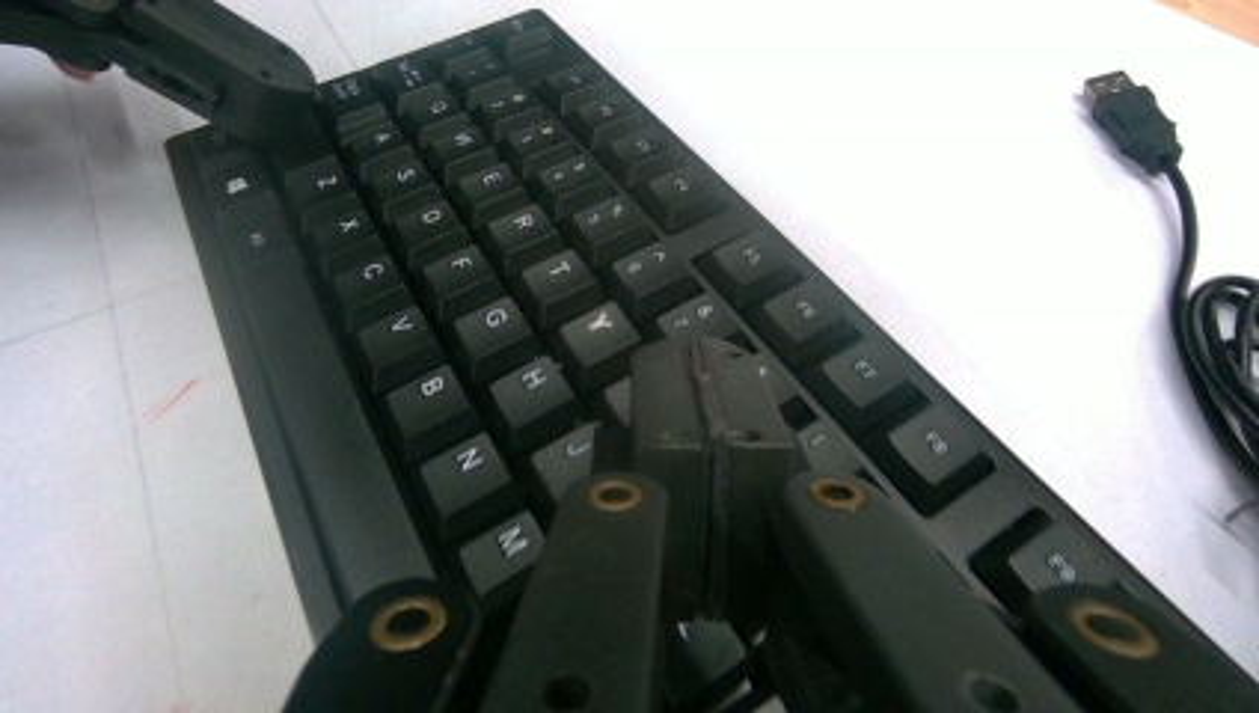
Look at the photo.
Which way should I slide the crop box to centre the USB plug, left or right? right
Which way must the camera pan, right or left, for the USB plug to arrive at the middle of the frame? right
